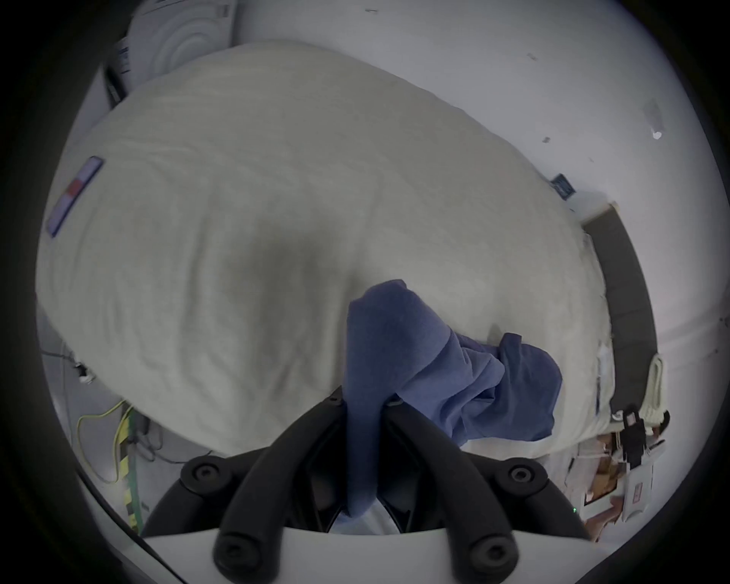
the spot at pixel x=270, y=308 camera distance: 7.5 in
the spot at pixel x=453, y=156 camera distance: 15.7 in
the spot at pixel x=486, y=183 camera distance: 16.2 in
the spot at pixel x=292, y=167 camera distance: 9.5 in
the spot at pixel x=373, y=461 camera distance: 3.0 in
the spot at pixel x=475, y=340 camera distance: 10.4 in
